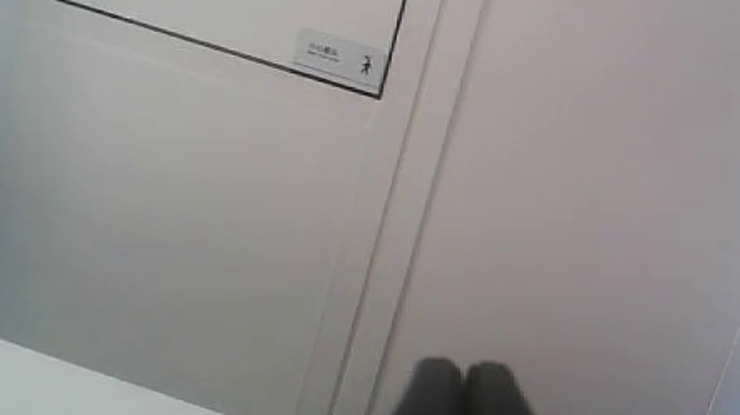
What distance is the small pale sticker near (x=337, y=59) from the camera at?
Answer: 123.7 cm
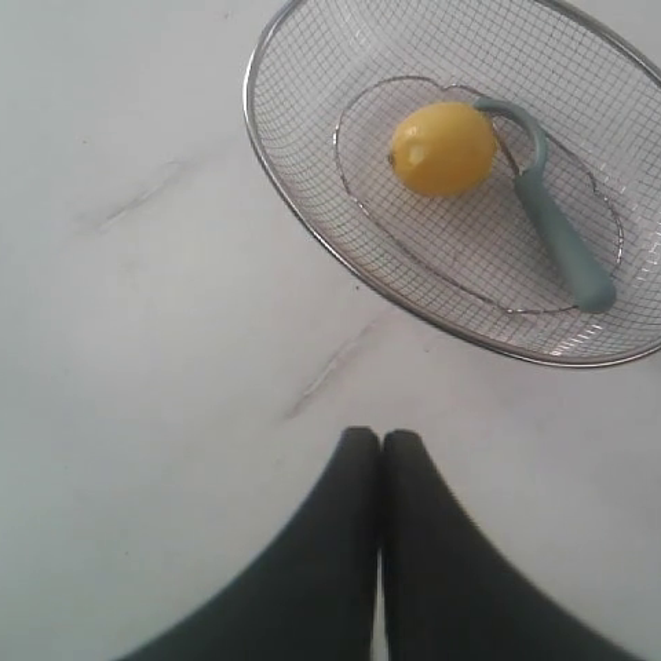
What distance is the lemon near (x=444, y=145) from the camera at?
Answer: 39.4 cm
